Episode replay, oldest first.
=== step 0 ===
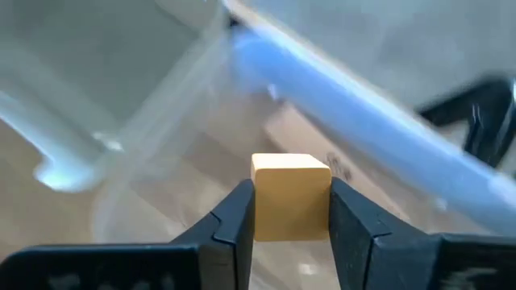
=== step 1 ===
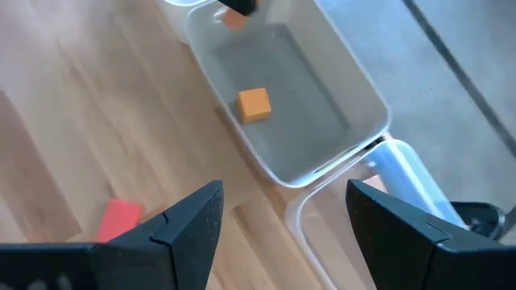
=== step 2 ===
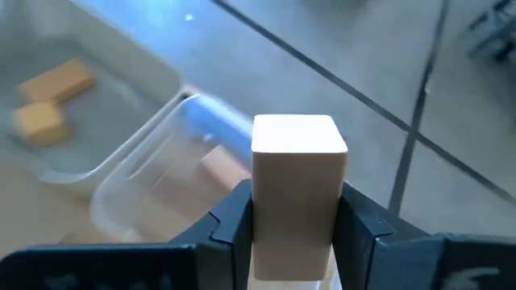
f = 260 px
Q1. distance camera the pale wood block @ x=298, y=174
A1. 8.2 centimetres.

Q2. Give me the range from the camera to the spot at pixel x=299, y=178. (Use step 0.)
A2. 9.6 centimetres.

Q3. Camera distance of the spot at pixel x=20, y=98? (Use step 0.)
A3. 22.4 centimetres.

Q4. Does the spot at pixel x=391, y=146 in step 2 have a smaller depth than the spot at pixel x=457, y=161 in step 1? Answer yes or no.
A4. No.

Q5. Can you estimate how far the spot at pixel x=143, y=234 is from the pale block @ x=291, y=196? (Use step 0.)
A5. 16.0 centimetres.

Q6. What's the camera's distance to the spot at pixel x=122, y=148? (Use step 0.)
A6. 21.7 centimetres.

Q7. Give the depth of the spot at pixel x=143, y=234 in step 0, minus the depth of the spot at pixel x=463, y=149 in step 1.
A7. -120.2 centimetres.

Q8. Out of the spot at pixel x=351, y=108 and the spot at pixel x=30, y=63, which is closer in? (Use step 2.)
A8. The spot at pixel x=30, y=63.

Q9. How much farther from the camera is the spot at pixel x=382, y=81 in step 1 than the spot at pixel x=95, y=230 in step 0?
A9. 118.1 centimetres.

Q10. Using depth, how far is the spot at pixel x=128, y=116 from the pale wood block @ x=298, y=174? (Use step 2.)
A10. 27.7 centimetres.

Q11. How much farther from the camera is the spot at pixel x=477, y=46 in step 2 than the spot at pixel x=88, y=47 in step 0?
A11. 257.7 centimetres.

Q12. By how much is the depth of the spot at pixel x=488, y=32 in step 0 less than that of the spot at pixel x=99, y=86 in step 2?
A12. 8.1 centimetres.

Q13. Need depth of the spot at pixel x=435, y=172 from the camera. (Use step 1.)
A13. 133.8 centimetres.

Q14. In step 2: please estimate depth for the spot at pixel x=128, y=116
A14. 30.0 centimetres.

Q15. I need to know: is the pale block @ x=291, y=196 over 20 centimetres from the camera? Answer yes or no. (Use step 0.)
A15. No.

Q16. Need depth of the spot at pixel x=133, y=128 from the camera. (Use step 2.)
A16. 29.5 centimetres.

